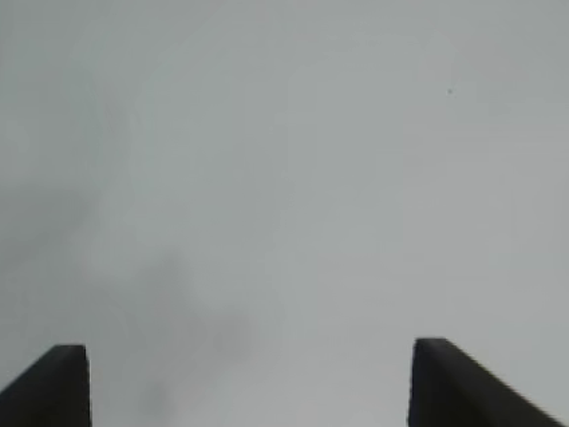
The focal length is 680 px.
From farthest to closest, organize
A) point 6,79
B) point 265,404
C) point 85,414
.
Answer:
1. point 6,79
2. point 265,404
3. point 85,414

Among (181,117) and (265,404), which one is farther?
(181,117)

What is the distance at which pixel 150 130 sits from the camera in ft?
1.587

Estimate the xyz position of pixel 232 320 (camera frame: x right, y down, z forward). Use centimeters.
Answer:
(-2.9, 6.0, 38.3)

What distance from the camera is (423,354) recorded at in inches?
4.50

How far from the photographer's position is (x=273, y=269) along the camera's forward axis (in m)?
0.409

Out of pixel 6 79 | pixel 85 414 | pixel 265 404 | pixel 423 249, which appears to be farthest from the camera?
pixel 6 79

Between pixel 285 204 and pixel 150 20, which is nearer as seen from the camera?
pixel 285 204

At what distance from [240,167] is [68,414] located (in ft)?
1.193

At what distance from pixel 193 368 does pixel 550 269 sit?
0.713ft

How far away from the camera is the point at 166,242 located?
41.7 centimetres

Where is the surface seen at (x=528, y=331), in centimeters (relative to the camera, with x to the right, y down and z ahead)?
(13.3, 6.5, 38.9)

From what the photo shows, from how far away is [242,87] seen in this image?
1.704ft

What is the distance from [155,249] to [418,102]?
22.8cm

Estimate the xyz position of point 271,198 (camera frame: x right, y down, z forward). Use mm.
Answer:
(-9, -10, 446)

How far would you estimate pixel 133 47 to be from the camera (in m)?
0.547

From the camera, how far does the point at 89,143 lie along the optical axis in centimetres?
47.1

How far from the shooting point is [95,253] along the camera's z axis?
0.409 m

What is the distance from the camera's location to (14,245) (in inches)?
16.13

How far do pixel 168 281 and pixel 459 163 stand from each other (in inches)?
8.40

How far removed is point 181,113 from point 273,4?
15.8 cm

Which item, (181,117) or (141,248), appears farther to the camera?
(181,117)

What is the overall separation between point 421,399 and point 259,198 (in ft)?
1.095
